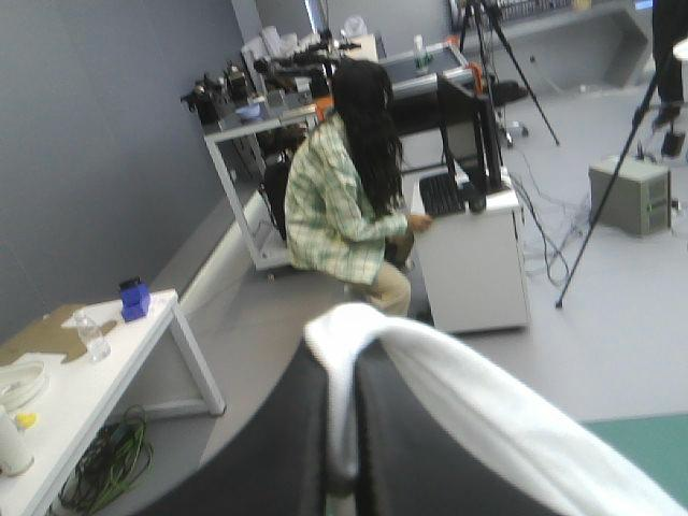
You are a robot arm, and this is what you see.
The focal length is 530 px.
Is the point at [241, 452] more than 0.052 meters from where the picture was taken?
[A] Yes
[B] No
[A]
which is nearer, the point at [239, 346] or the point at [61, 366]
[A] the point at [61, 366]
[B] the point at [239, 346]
[A]
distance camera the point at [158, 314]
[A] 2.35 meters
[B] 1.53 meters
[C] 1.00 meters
[B]
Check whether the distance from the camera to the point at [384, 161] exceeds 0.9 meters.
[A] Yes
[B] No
[A]
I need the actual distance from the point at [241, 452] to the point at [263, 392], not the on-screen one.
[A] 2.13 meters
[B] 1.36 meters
[A]
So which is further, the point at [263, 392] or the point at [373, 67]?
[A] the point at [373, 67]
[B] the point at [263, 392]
[B]
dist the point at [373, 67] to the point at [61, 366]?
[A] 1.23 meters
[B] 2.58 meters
[A]
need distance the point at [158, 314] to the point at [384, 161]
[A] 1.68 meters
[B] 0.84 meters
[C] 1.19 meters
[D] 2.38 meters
[B]
